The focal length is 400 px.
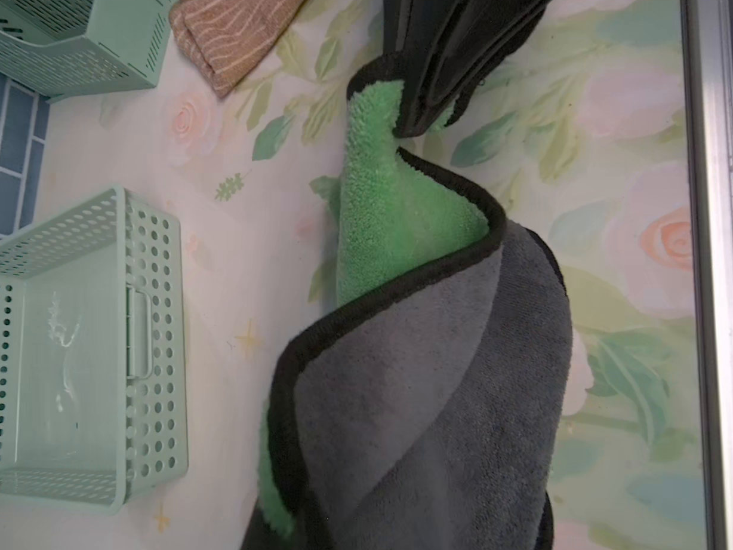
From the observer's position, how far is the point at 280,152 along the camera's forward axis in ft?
1.15

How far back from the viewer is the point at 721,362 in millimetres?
240

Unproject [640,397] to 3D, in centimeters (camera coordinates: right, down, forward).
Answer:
(14.2, 6.0, 24.9)

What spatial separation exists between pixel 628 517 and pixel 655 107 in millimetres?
211

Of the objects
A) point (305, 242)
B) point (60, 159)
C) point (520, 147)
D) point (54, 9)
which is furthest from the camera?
point (60, 159)

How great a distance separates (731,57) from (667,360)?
0.516 feet

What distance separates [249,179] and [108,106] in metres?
0.27

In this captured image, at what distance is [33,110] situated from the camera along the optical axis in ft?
1.65

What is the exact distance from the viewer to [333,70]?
340mm

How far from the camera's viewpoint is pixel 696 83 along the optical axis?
10.13 inches

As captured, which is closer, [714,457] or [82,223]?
[714,457]

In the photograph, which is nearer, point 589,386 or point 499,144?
point 589,386

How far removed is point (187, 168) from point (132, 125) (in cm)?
11.8

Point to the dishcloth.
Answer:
[422,383]

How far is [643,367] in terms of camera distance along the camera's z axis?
0.25m

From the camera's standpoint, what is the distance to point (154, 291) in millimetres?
333

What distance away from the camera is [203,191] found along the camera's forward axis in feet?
1.24

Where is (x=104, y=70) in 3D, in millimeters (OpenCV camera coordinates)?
(-296, -217, 397)
